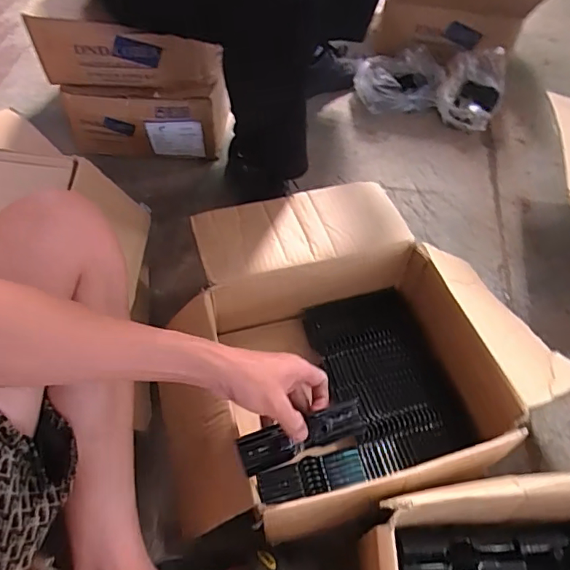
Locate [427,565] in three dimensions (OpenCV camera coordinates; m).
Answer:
(0.152, 0.299, 0.549)

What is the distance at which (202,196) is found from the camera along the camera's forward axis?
0.903 metres

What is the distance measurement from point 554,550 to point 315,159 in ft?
2.406

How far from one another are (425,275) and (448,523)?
1.037 ft

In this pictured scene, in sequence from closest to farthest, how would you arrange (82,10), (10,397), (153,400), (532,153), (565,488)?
1. (10,397)
2. (565,488)
3. (153,400)
4. (82,10)
5. (532,153)

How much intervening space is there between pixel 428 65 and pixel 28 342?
3.451ft

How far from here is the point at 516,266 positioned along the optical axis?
0.889m

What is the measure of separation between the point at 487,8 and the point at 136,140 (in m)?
0.789

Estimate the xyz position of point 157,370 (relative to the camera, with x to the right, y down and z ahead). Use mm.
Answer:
(-114, 77, 459)

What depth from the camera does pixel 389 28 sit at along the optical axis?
123.3 cm

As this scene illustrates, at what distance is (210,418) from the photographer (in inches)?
22.67

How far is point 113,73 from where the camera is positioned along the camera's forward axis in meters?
0.882

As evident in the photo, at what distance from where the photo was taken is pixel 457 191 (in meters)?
0.975

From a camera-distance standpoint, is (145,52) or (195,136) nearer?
(145,52)

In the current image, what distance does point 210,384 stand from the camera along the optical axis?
0.479m

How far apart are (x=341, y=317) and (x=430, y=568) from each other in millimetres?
345

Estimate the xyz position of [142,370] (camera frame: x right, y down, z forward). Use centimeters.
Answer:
(-12.6, 7.5, 45.2)

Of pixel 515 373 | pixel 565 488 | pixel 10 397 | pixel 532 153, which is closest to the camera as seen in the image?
pixel 10 397

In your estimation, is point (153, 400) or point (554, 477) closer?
point (554, 477)

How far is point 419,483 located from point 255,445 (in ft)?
0.614

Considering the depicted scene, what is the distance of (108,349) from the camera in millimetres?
423

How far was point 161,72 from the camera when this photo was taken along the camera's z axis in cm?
89.8

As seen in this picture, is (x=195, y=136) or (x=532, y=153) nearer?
(x=195, y=136)
